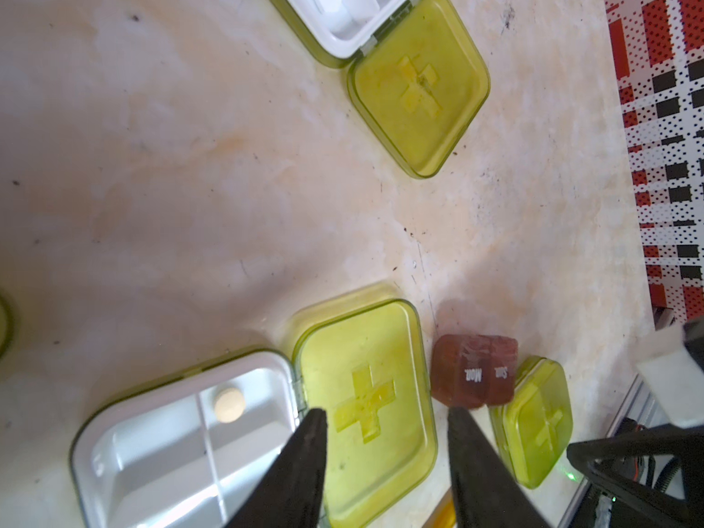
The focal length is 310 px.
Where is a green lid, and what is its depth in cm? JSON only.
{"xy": [360, 364], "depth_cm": 16.1}
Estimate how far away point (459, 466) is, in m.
0.082
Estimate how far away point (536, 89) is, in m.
0.263
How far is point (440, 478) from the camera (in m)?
0.196
